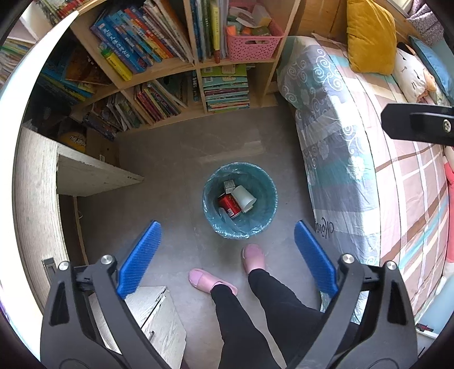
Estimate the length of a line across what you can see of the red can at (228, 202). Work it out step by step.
Actual size ≈ 10.9 cm
Opposite edges: (221, 195), (238, 214)
Size in pixels = √((238 − 221)² + (214 − 195)²) = 25 px
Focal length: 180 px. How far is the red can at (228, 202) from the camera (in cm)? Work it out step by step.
Depth = focal length × actual size / size in pixels = 180 × 10.9 / 25 = 78.5 cm
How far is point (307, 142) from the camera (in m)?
0.66
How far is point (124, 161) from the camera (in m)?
0.82
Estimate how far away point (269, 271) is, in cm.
77.7
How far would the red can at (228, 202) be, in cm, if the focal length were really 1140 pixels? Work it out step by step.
Depth = focal length × actual size / size in pixels = 1140 × 10.9 / 25 = 497.0 cm
